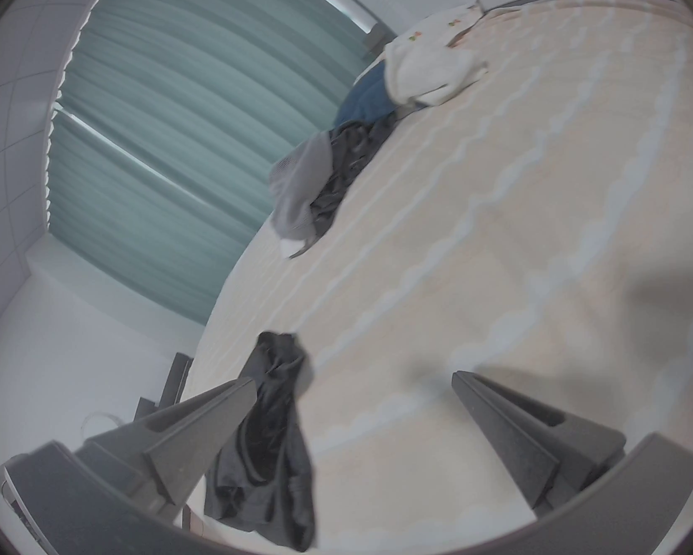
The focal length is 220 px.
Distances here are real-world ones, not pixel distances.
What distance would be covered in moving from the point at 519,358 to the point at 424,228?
0.420 feet

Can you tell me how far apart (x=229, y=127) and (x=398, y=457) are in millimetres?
1781

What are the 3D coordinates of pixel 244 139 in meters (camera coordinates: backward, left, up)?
(-1.265, 0.719, 0.958)

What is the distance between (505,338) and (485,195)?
0.351 feet

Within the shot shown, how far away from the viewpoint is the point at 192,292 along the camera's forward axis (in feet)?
6.86

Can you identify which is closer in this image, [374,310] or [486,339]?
[486,339]

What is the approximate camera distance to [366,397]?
0.479 feet

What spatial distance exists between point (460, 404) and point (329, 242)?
0.903ft

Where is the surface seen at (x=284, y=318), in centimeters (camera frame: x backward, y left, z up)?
(-32.4, 9.5, -6.3)

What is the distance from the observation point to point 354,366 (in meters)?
0.17

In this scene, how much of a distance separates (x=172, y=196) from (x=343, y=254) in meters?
1.93

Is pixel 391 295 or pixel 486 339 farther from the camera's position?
pixel 391 295

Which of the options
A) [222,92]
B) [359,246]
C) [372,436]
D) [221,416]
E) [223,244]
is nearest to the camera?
[221,416]

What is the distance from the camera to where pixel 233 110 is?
3.672 feet

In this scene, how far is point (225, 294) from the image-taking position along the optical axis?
3.855ft

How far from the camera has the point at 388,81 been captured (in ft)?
0.88

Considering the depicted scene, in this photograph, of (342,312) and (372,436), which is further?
(342,312)

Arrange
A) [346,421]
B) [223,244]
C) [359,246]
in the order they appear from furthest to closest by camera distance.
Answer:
1. [223,244]
2. [359,246]
3. [346,421]

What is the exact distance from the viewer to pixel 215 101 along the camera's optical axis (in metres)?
1.05

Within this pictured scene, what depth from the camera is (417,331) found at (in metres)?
0.14

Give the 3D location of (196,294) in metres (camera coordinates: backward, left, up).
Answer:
(-2.119, 1.674, -0.198)

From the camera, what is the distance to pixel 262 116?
1186 millimetres

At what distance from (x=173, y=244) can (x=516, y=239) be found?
236.1 cm
